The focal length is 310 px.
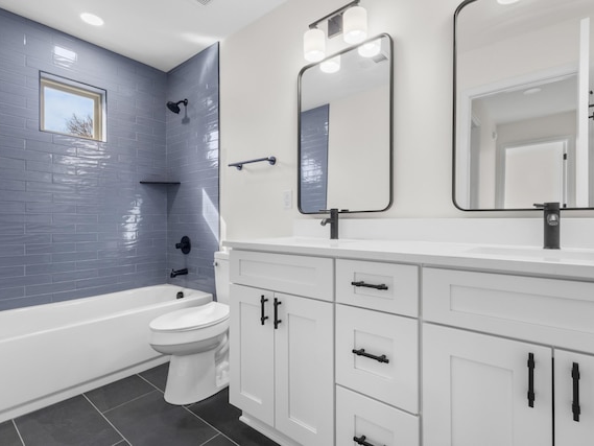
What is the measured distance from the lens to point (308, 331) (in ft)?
4.08

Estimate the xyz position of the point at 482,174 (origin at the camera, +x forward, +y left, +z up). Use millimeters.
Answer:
(1355, -811, 210)

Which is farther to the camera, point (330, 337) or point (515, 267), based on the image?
point (330, 337)

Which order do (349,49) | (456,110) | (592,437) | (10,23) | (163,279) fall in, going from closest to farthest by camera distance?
1. (592,437)
2. (456,110)
3. (349,49)
4. (10,23)
5. (163,279)

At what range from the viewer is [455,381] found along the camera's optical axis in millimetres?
900

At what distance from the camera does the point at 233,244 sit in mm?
1517

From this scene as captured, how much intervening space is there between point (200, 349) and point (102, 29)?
249 centimetres

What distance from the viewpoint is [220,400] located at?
1844 mm

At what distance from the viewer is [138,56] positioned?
281 centimetres

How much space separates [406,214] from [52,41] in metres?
2.91

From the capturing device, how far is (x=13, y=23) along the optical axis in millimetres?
2213

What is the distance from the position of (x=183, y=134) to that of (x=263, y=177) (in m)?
1.21

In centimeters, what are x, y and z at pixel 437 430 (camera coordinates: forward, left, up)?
(93, -42, -62)

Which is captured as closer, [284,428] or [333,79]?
[284,428]

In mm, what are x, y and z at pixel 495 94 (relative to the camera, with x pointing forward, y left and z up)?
(1332, -852, 551)

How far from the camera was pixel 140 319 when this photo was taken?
2180 mm

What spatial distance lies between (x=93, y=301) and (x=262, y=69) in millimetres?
2258

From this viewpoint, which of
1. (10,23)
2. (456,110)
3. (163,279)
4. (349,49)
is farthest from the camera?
(163,279)

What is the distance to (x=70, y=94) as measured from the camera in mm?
2568

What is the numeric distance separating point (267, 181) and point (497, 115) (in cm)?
138

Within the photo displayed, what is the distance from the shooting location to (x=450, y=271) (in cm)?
92

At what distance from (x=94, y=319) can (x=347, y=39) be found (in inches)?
89.3
